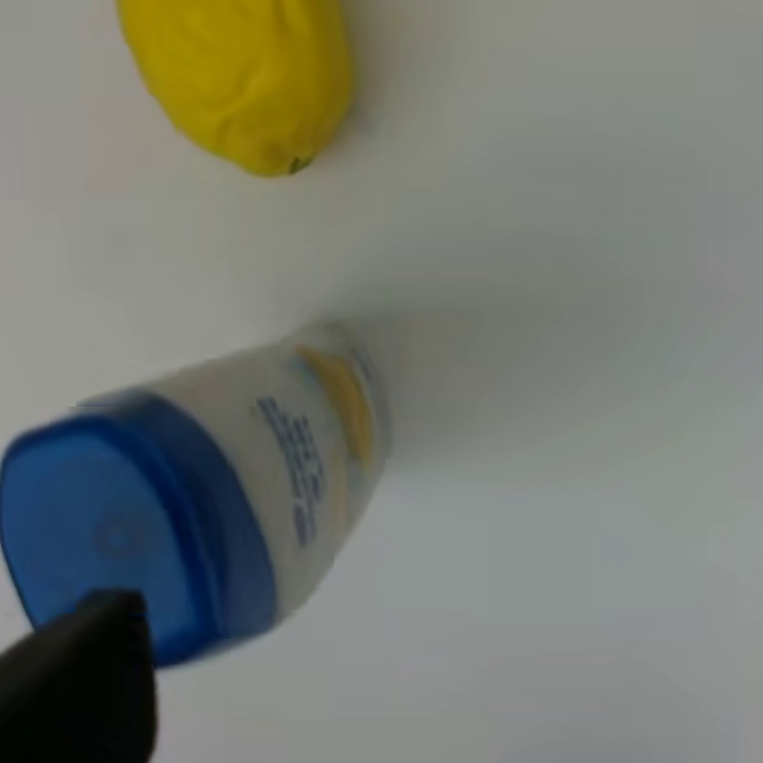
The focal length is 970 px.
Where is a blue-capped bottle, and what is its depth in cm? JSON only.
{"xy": [207, 489], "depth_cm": 16.5}
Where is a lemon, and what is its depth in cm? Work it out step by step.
Position in the image: (247, 70)
Endpoints: (145, 84), (350, 84)
Span in the image = 350 - 145 = 205 px
True span ~ 5.6 cm
Distance = focal length * true span / span in the image = 970 * 5.6 / 205 = 26.5 cm
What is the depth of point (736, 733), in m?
0.334
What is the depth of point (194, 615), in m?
0.158
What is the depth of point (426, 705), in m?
0.338
